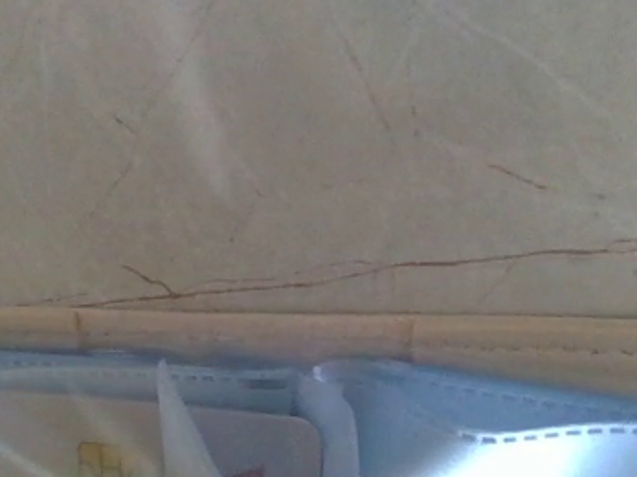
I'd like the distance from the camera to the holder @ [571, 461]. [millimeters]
87 mm

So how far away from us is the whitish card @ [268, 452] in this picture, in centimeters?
9 cm

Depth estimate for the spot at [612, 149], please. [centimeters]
8 cm

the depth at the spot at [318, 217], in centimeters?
9 cm

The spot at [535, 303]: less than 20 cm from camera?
Yep

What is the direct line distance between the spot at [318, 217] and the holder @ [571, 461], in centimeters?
4 cm

